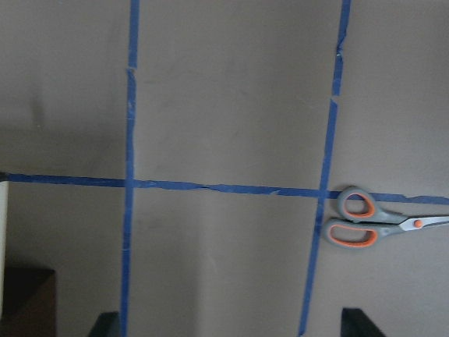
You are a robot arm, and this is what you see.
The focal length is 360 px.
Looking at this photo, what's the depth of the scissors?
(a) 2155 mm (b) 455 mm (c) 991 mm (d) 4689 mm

(b)

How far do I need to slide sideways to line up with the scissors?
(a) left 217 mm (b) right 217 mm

(b)

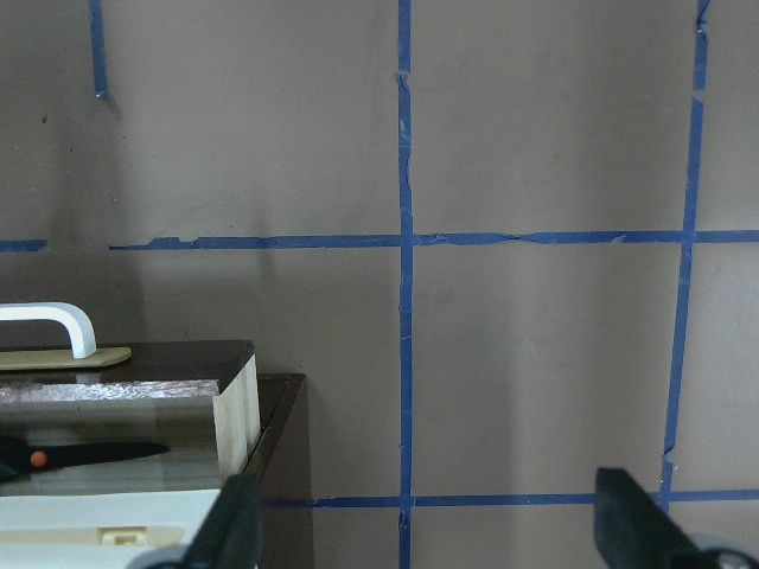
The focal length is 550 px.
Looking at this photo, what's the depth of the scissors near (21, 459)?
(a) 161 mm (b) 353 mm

(b)

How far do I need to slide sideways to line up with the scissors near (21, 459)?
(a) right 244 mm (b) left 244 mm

(b)

